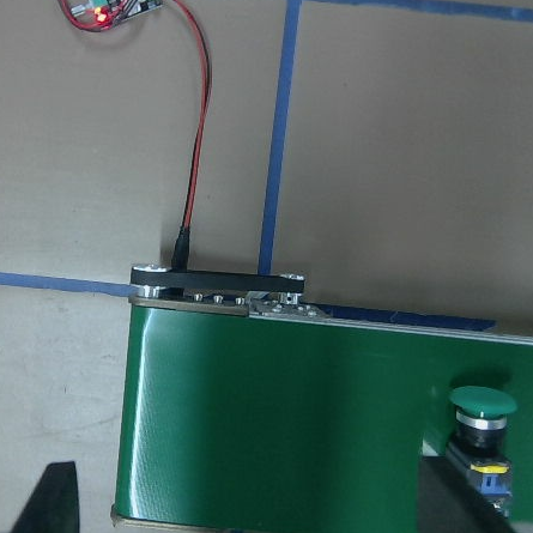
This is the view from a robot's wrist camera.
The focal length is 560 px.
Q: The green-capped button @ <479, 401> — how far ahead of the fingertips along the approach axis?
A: About 19.6 centimetres along the axis.
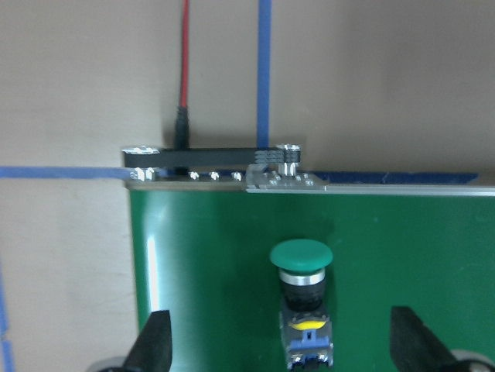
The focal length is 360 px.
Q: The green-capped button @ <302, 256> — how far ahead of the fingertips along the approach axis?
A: About 8.3 centimetres along the axis.
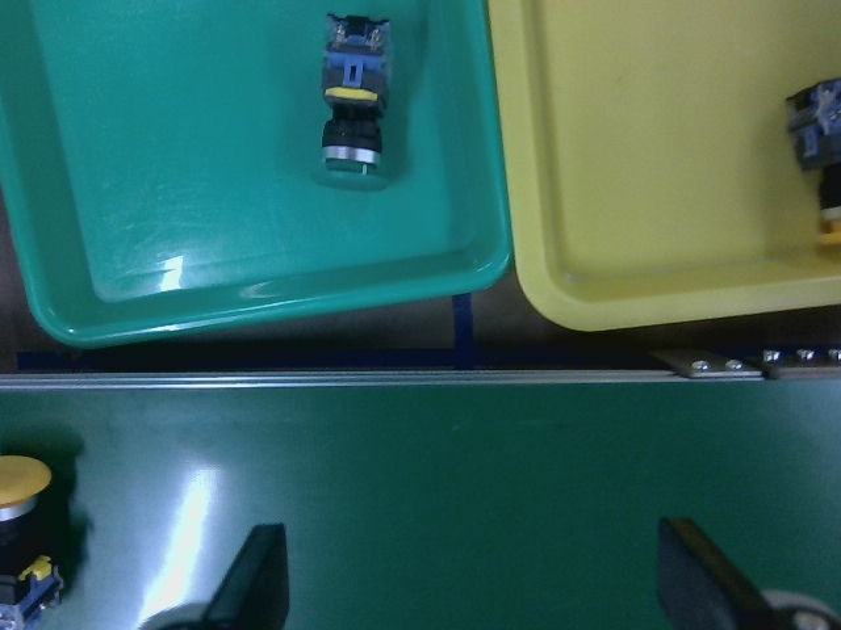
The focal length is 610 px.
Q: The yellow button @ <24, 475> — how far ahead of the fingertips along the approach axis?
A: About 9.9 centimetres along the axis.
